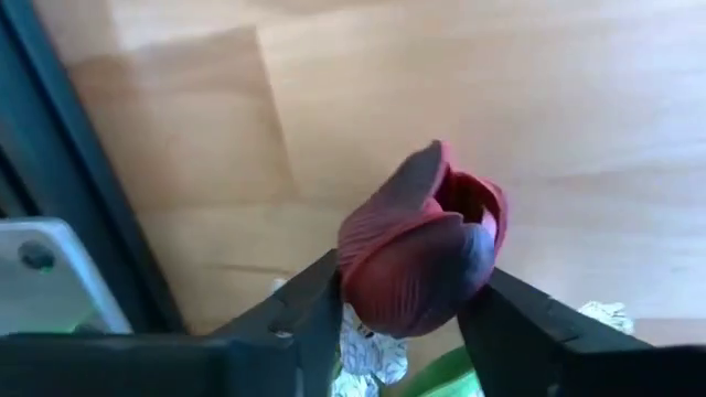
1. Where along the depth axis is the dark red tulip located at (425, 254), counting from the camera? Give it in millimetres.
Depth: 69 millimeters.
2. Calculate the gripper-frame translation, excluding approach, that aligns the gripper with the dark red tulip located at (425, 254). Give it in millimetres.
Just 3 millimeters to the right and 22 millimeters up.
